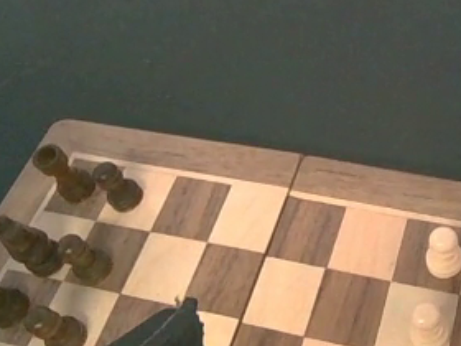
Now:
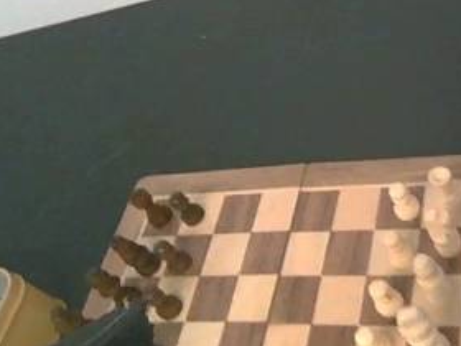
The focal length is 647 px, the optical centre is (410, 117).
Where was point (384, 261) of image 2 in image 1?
[401, 335]
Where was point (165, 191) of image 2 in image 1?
[89, 149]
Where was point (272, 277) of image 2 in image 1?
[229, 322]
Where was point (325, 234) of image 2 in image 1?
[316, 271]
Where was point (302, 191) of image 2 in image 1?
[290, 196]
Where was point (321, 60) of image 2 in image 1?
[335, 5]
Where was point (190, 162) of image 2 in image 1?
[132, 107]
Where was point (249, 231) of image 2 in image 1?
[204, 239]
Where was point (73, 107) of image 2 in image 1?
out of view
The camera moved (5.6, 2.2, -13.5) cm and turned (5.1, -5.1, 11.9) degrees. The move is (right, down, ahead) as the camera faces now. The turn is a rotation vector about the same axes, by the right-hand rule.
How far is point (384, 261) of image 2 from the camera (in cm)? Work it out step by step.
In image 1: (401, 335)
Lens distortion: small
Corrected for the turn = (401, 335) rotated by (-5.1, 5.1, -11.9) degrees = (512, 393)
Disparity in y = 393 - 261 = 132 px
Pixels from centre = 393 - 117 = 276 px
Depth = (focal length * move down - pixels from centre * move ahead) / disparity = (647 * 2.2 - 276 * (-13.5)) / 132 = (1423.4 - (-3726)) / 132 = 5149.4 / 132 = 39.0 cm
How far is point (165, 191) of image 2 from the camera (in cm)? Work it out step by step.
In image 1: (89, 149)
Lens distortion: small
Corrected for the turn = (89, 149) rotated by (-5.1, 5.1, -11.9) degrees = (173, 263)
Disparity in y = 263 - 191 = 72 px
Pixels from centre = 263 - 117 = 146 px
Depth = (focal length * move down - pixels from centre * move ahead) / disparity = (647 * 2.2 - 146 * (-13.5)) / 72 = (1423.4 - (-1971)) / 72 = 3394.4 / 72 = 47.1 cm
